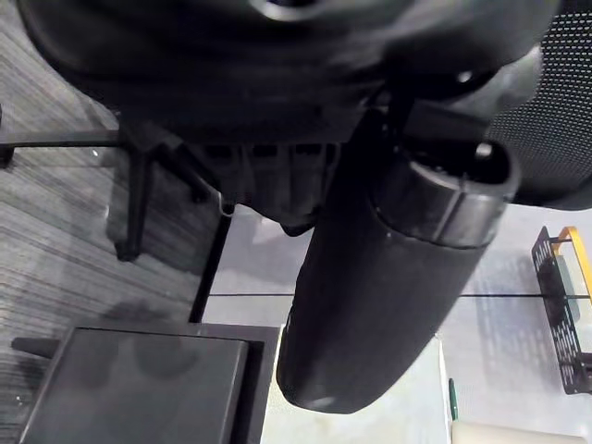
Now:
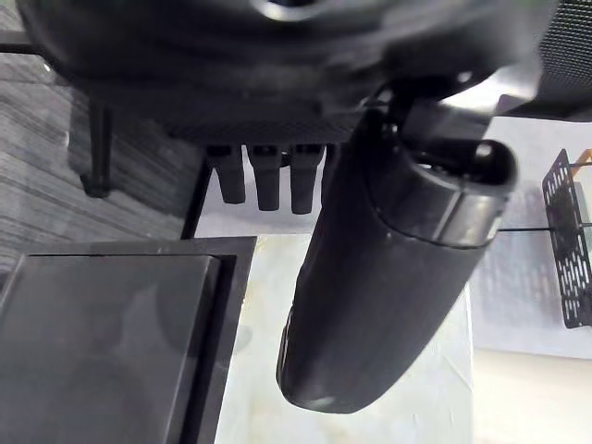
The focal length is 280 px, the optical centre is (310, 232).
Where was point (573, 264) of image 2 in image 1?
[564, 331]
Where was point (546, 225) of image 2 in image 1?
[538, 291]
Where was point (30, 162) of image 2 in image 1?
[73, 233]
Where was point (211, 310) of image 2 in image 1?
[243, 391]
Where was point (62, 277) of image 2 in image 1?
[107, 350]
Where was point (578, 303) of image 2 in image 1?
[572, 370]
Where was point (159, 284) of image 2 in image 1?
[197, 364]
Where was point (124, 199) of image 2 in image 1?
[149, 261]
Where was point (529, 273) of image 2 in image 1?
[527, 338]
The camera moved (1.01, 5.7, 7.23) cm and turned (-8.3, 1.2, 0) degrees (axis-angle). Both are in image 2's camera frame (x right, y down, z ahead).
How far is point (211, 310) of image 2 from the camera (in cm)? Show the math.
In image 1: (243, 391)
Lens distortion: small
Corrected for the turn = (243, 391) rotated by (8.3, -1.2, 0) degrees = (241, 342)
Parallax in y = 342 - 310 = 32 px
Pixels from centre = 342 - 232 = 110 px
Depth = (focal length * move down - pixels from centre * move ahead) / parallax = (280 * 5.7 - 110 * 7.23) / 32 = (1596 - 795.3) / 32 = 800.7 / 32 = 25.0 cm
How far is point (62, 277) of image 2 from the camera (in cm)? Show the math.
In image 1: (107, 350)
Lens distortion: small
Corrected for the turn = (107, 350) rotated by (8.3, -1.2, 0) degrees = (108, 306)
Parallax in x = 108 - 62 = 46 px
Pixels from centre = 108 - 310 = -202 px
Depth = (focal length * move right - pixels from centre * move ahead) / parallax = (280 * 1.01 - (-202) * 7.23) / 46 = (282.8 - (-1460.46)) / 46 = 1743.26 / 46 = 37.9 cm
